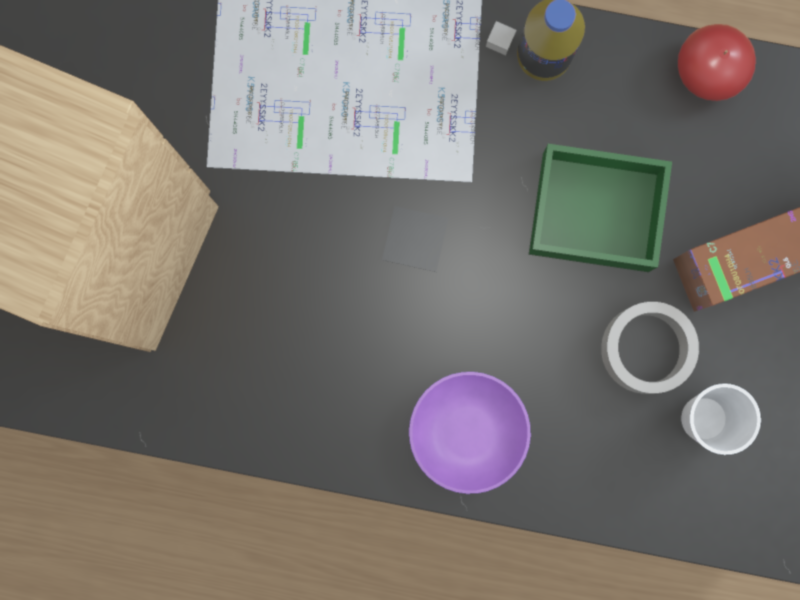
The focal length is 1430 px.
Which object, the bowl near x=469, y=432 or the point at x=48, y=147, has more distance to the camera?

the bowl near x=469, y=432

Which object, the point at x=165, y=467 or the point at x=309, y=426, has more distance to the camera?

the point at x=165, y=467

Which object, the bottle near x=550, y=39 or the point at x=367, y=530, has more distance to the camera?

the point at x=367, y=530

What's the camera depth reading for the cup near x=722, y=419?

about 1.57m

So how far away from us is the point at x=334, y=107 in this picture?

about 1.60m

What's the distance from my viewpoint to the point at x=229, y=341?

about 1.58m

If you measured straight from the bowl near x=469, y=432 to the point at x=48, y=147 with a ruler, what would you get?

about 0.64m

